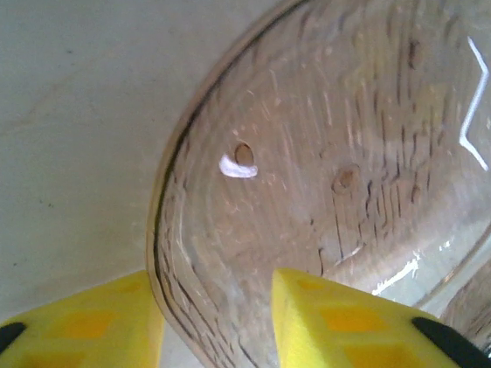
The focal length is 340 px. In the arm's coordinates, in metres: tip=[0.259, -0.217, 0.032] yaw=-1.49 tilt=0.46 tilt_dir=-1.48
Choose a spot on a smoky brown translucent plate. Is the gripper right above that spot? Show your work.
Smoky brown translucent plate: at (328, 153)
Going straight down, the gripper lands at: (198, 256)
Offset right in the picture ≈ 0.046 m
Offset up in the picture ≈ 0.025 m
Picture right, in the arm's axes = (cos(yaw), sin(yaw)) = (cos(-1.49), sin(-1.49)) = (0.081, -0.997)
Picture up, in the arm's axes = (-sin(yaw), cos(yaw)) = (0.997, 0.081)
Move = offset right · picture right + offset up · picture up = 0.046 · (0.081, -0.997) + 0.025 · (0.997, 0.081) = (0.029, -0.044) m
Goal = tip + move = (0.259, -0.217) + (0.029, -0.044) = (0.288, -0.261) m
Length of the move = √(0.029² + (-0.044)²) = 0.053 m
Lined up (within 0.02 m)? 0.053 ≥ 0.02, so no
